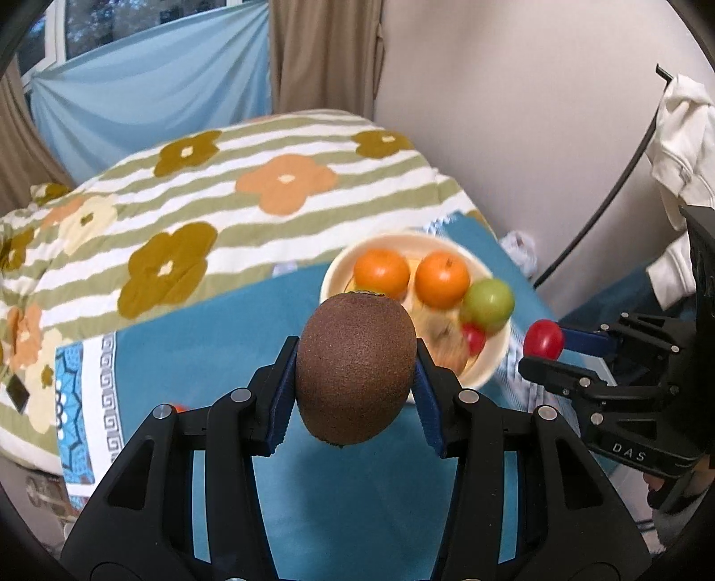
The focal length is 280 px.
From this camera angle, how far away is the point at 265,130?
0.89 meters

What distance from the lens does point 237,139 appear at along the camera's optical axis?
84.4 cm

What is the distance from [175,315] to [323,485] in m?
0.24

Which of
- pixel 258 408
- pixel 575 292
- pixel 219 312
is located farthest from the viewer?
pixel 575 292

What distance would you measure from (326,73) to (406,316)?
141.0 centimetres

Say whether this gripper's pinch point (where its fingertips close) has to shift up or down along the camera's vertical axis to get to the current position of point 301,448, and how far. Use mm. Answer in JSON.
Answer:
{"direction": "down", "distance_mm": 114}

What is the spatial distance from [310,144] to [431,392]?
3.058 feet

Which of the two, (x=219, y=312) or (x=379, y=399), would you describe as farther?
(x=219, y=312)

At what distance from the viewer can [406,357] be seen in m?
0.10

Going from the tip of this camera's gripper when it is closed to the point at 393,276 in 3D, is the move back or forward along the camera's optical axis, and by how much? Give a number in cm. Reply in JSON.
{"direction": "forward", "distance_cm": 13.6}

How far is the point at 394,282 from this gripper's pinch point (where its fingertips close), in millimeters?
144

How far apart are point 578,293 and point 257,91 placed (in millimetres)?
1615

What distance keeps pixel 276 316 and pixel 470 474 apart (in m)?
0.25

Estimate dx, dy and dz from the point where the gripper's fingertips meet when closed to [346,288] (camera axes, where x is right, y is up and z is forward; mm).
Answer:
(-10, 20, 163)

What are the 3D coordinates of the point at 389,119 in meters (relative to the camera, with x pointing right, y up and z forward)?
(0.164, 0.753, 1.184)

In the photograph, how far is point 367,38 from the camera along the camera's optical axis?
0.93 m

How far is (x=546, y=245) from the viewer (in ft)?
2.33

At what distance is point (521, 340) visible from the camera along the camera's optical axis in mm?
279

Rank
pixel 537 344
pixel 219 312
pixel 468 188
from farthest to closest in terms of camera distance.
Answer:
pixel 468 188 → pixel 219 312 → pixel 537 344

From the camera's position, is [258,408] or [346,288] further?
[346,288]

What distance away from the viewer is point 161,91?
82.5cm

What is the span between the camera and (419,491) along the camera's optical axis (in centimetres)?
17.7

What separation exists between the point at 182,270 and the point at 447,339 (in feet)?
1.80

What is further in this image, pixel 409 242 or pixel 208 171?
pixel 208 171

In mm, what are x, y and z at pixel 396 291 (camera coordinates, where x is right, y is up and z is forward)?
(40, -17, 270)

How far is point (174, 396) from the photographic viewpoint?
206mm

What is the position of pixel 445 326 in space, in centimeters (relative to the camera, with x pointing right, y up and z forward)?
(7.4, -4.3, 21.4)
